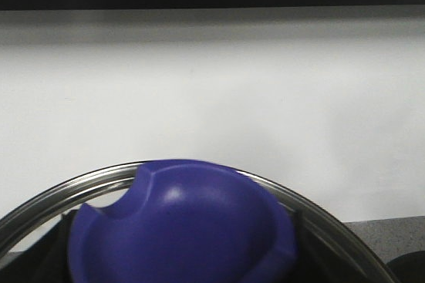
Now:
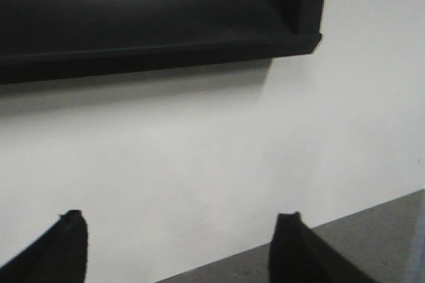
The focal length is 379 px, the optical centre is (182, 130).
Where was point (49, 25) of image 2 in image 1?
out of view
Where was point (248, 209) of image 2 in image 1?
out of view
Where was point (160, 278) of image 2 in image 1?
hidden
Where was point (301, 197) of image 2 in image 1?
out of view
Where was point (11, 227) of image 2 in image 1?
[216, 149]
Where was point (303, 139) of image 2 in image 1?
out of view
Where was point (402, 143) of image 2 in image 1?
out of view
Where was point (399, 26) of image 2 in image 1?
out of view
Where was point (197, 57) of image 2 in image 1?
out of view
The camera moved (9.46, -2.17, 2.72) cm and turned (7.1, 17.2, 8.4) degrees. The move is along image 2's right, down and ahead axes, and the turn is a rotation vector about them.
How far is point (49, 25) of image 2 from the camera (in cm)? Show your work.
In image 1: out of view, so can't triangulate
Depth ≈ 31.8 cm
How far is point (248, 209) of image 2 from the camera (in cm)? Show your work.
In image 1: out of view, so can't triangulate
Depth ≈ 55.6 cm
